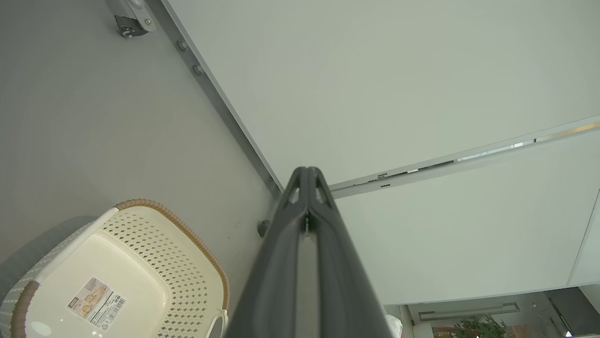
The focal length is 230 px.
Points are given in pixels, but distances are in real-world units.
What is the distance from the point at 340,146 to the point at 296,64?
1.031 ft

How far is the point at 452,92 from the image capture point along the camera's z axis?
66.4 cm

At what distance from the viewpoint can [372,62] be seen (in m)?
0.649

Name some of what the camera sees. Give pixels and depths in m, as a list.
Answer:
- basket (140,263): 0.456 m
- pale partition panel (422,85): 0.665 m

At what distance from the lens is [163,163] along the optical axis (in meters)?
0.580

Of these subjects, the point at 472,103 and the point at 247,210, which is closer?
the point at 472,103

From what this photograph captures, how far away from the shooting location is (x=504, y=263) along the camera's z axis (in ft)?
3.474

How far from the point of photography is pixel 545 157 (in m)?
0.736

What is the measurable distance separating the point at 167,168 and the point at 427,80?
0.756 meters

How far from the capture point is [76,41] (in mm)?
458

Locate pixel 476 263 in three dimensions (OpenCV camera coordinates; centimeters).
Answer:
(85.1, 49.3, 108.4)

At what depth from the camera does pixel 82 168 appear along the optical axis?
1.373 ft

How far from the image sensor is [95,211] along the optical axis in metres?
0.420

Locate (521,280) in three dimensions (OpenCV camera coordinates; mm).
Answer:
(1136, 613, 1120)

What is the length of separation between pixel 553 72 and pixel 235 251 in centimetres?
105.4

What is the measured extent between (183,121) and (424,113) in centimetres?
73.7

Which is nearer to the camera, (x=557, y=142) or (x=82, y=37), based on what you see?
(x=82, y=37)

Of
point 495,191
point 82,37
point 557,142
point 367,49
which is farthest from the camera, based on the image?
point 495,191
